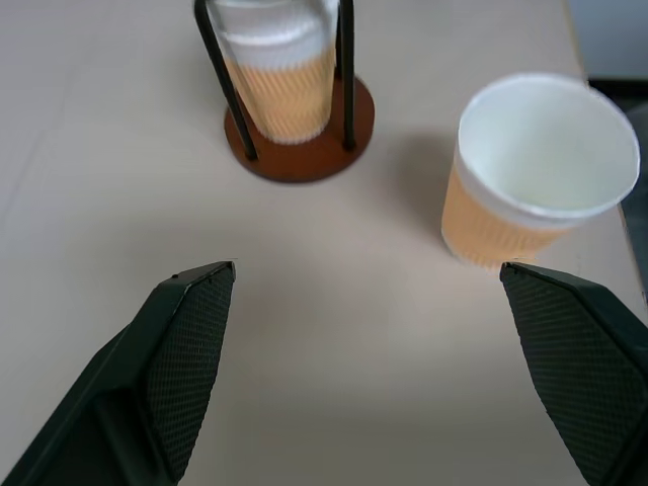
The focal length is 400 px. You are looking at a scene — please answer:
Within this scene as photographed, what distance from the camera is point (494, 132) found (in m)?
0.20

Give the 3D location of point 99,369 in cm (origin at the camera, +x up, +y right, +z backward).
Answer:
(-1.9, -3.4, -6.1)

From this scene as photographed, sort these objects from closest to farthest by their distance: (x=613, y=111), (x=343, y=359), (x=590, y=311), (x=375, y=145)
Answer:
(x=590, y=311)
(x=613, y=111)
(x=343, y=359)
(x=375, y=145)

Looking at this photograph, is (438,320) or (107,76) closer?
(438,320)

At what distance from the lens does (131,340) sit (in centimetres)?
6.4

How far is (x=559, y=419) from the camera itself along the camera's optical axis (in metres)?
0.08

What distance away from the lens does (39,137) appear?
29.4cm

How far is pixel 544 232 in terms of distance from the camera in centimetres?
16.8

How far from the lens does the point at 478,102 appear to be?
0.18 metres

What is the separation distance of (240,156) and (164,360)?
0.706 feet

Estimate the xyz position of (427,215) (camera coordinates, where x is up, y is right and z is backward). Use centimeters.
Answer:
(1.8, 6.4, -24.7)

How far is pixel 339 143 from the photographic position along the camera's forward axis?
261mm

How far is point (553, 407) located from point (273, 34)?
17.7cm

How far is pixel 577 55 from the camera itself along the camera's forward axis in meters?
0.29

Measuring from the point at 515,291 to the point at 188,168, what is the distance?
0.23 metres

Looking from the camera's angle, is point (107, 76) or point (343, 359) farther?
point (107, 76)

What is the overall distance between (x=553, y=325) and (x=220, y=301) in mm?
72
